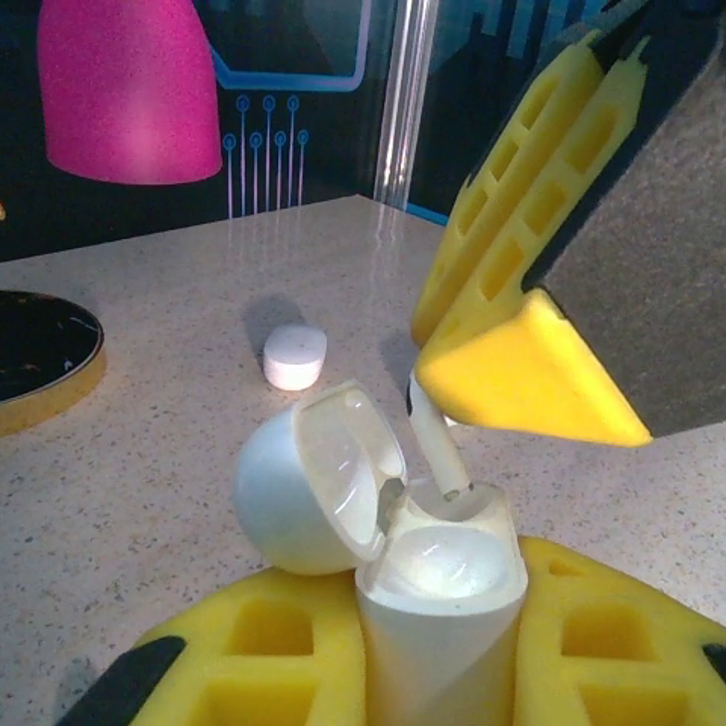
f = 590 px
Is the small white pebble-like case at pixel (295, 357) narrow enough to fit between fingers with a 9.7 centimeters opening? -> Yes
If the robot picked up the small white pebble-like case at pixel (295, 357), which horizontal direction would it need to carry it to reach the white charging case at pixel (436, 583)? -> Right
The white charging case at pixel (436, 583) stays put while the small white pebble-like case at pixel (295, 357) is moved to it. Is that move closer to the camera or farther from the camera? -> Closer
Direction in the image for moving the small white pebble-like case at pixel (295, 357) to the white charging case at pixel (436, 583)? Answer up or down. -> Down
